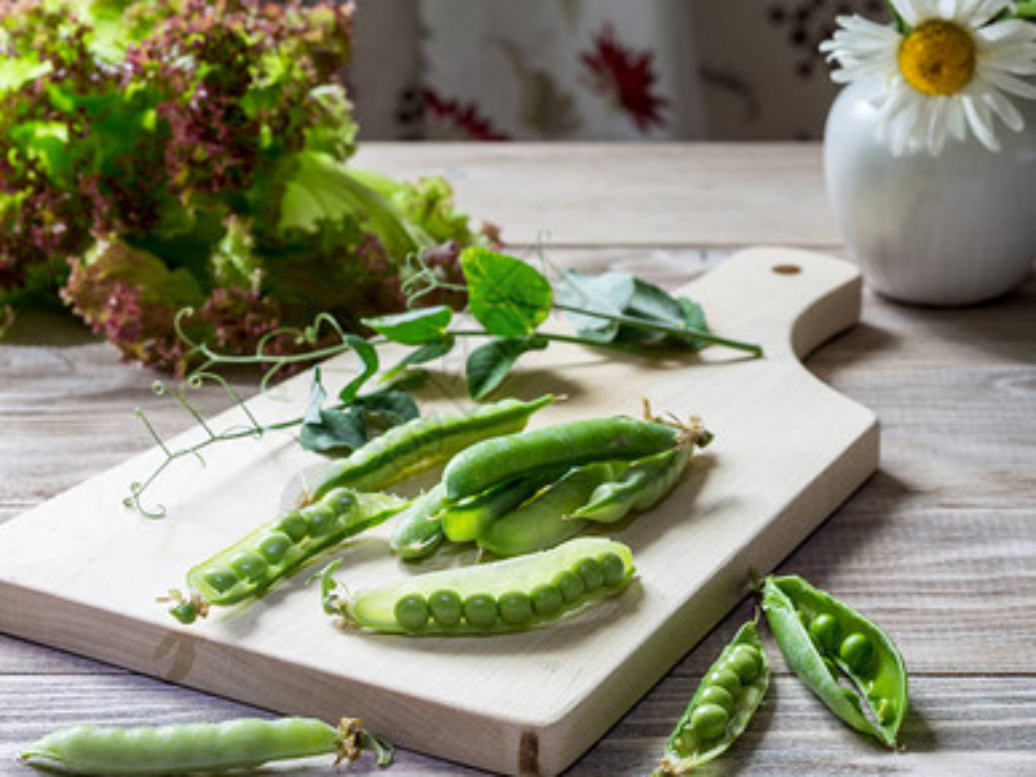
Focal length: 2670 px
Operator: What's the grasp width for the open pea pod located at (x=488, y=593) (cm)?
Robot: Probably around 1.8 cm.
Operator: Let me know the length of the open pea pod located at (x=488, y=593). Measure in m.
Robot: I'd guess 0.080 m.
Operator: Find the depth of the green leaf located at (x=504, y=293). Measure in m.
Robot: The green leaf located at (x=504, y=293) sits about 0.854 m away.
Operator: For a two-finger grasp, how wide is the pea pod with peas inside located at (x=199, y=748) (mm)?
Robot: 13 mm wide.
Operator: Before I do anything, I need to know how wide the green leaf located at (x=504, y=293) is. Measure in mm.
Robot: I'd say 24 mm.
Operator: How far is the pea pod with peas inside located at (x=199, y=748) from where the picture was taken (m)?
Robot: Roughly 0.658 m from the viewpoint.
